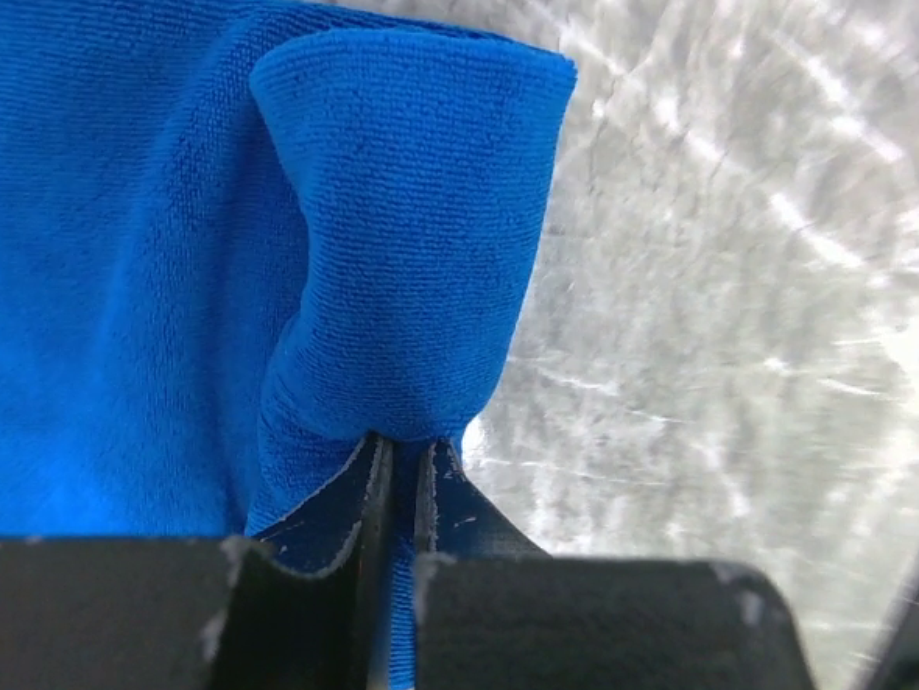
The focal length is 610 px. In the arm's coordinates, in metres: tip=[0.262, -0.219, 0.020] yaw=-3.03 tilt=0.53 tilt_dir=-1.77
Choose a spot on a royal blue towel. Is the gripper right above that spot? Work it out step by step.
Royal blue towel: at (130, 221)
Spot straight below the gripper: (404, 403)
Offset right in the image ≈ -0.062 m
Offset up in the image ≈ 0.051 m
Image right, in the arm's axes = (cos(yaw), sin(yaw)) = (cos(-3.03), sin(-3.03)) = (-0.994, -0.111)
Image up, in the arm's axes = (-sin(yaw), cos(yaw)) = (0.111, -0.994)
Move = offset right × image right + offset up × image up = -0.062 × (-0.994, -0.111) + 0.051 × (0.111, -0.994) = (0.067, -0.044) m
Goal = tip + move = (0.262, -0.219) + (0.067, -0.044) = (0.329, -0.263) m
Distance to move = √(0.067² + (-0.044)²) = 0.080 m
Lined up (within 0.02 m)? 0.080 ≥ 0.02, so no
